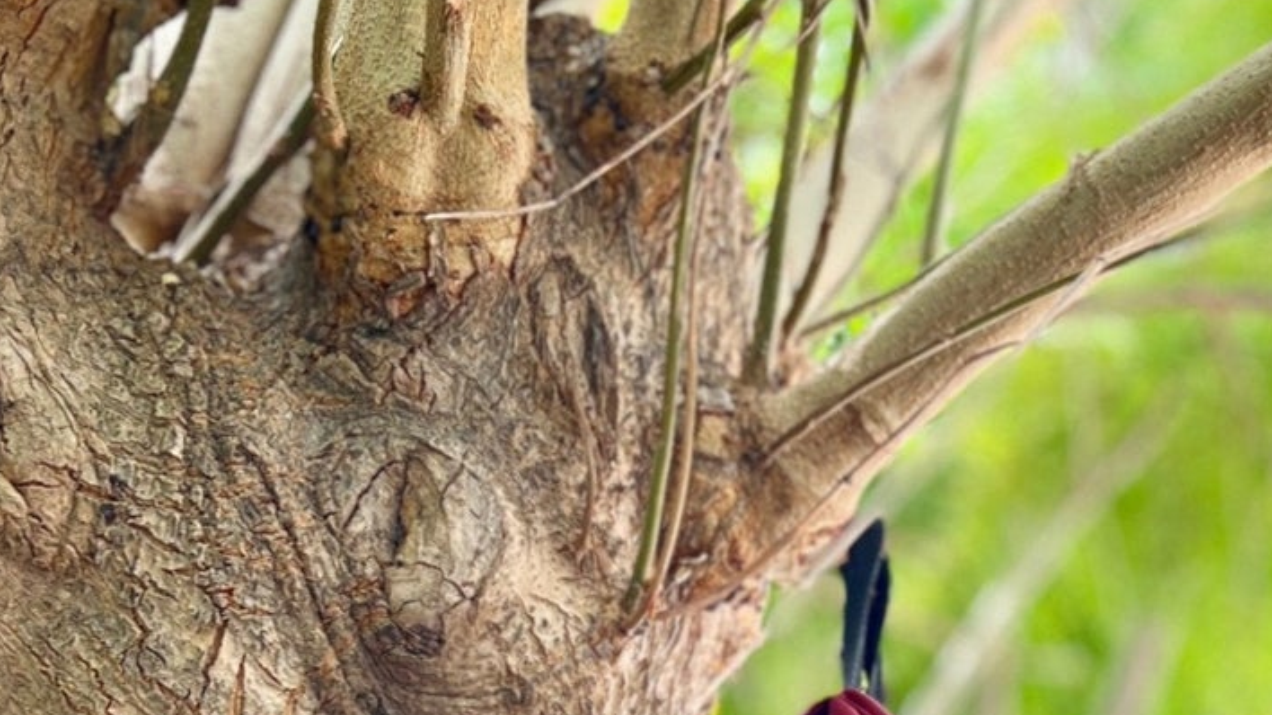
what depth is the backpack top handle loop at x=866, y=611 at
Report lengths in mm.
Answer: 1515 millimetres
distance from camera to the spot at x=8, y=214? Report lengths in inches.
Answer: 55.4 inches
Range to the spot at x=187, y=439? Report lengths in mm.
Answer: 1384 millimetres
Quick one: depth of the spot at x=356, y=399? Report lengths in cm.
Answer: 141.6 centimetres
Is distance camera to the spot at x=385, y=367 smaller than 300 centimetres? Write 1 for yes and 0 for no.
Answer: 1
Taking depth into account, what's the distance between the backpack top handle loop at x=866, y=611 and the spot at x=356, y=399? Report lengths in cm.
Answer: 23.7 centimetres
